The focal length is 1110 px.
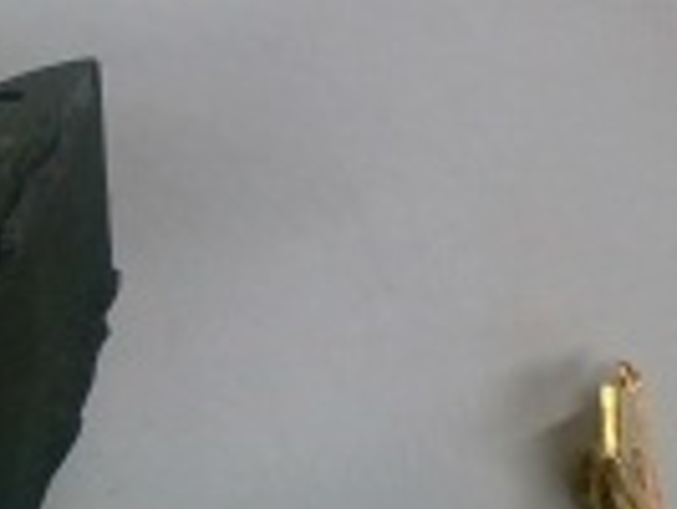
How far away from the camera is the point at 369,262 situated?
14.8 centimetres

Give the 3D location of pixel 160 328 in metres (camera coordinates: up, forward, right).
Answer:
(-0.008, 0.122, -0.019)

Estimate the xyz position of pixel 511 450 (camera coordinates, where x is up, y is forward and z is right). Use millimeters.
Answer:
(-26, 155, 24)

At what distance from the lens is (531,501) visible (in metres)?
0.154

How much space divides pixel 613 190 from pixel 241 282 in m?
0.087

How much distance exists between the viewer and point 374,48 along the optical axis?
0.536 feet

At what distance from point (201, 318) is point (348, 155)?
37mm

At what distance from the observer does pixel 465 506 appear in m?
0.145

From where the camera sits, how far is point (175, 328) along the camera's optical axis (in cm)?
12.4

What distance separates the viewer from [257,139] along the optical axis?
0.462ft

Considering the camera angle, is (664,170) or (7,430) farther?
(664,170)

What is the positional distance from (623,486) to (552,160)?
0.057m

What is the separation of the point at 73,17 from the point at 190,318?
1.49 inches

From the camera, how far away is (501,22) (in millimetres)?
188

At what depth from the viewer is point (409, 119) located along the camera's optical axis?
16.3 cm

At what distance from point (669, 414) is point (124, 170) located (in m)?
0.103

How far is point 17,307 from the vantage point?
0.073 meters

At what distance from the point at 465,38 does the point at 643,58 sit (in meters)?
0.056

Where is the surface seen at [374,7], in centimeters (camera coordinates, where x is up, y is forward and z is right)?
(3.8, 16.6, 0.5)
